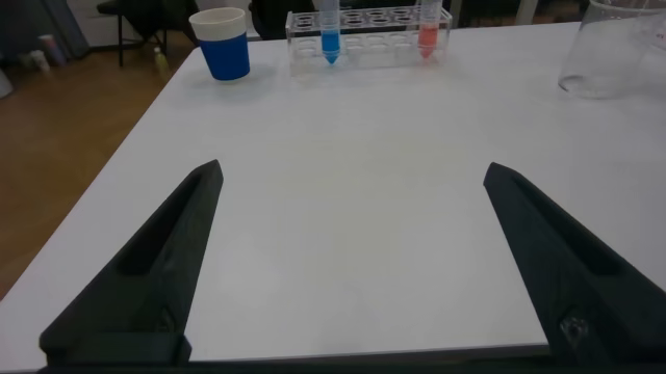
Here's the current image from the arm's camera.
measured depth of pixel (x=212, y=57) ... 0.48 m
farther-by pixel (x=60, y=73) vs pixel (x=374, y=94) ... 1.98 m
true distance pixel (x=50, y=129) to pixel (x=565, y=39) ... 2.33 m
